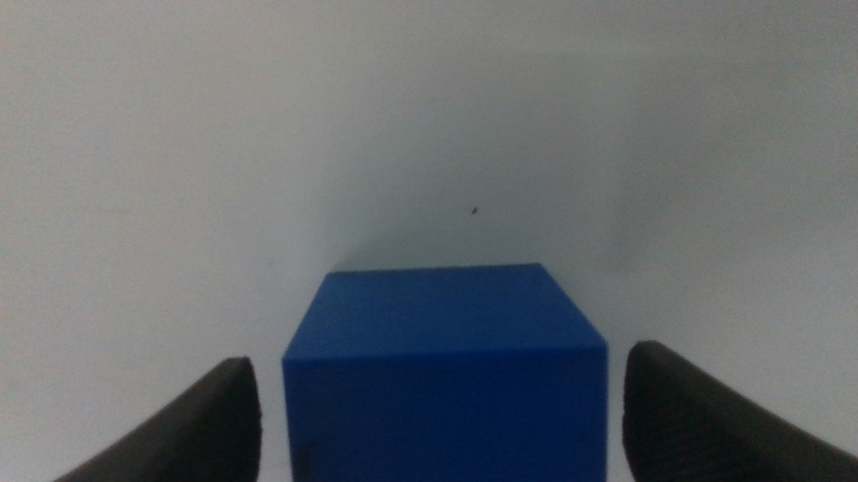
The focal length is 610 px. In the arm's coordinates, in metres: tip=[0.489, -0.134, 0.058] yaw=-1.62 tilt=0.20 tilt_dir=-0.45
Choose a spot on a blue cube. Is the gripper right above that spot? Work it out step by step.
Blue cube: pixel (445, 360)
Spot straight below the gripper: (448, 399)
Offset right in the picture ~ -0.003 m
Offset up in the picture ~ 0.016 m
Picture right, in the arm's axes = (cos(yaw), sin(yaw)) = (cos(-1.62), sin(-1.62)) = (-0.049, -0.999)
Picture up, in the arm's axes = (-sin(yaw), cos(yaw)) = (0.999, -0.049)
Move = offset right * picture right + offset up * picture up = -0.003 * (-0.049, -0.999) + 0.016 * (0.999, -0.049) = (0.016, 0.002) m
Target = tip + move = (0.489, -0.134) + (0.016, 0.002) = (0.505, -0.132) m
Length of the move = sqrt(0.016**2 + 0.002**2) = 0.016 m
Lined up (within 0.02 m)? 0.016 < 0.02, so yes
